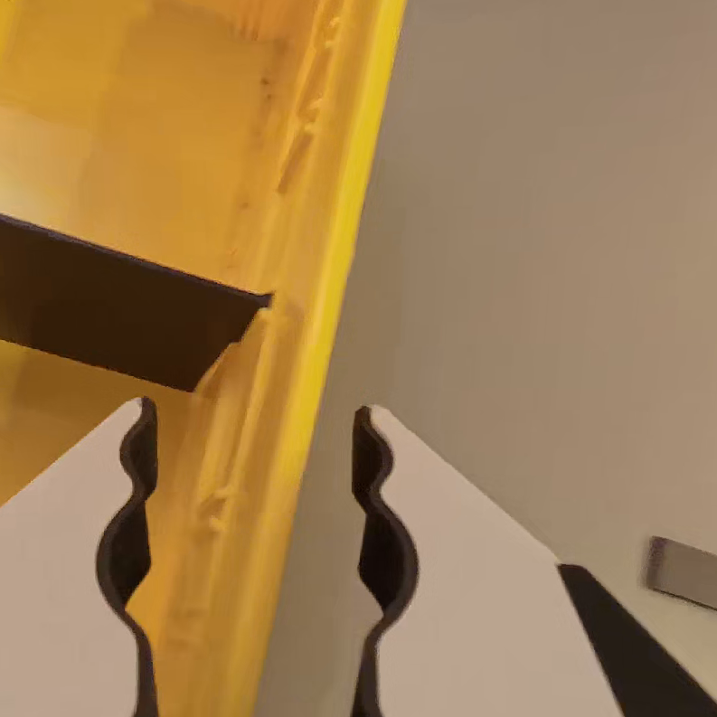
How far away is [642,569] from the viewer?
0.258 metres

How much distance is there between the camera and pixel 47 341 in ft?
0.656

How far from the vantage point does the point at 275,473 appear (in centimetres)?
12.5

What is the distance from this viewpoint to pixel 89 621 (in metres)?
0.075

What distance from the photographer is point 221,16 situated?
26.6cm

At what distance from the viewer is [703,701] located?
0.076 metres

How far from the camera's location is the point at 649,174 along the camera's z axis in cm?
31.5

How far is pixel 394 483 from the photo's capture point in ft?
0.356
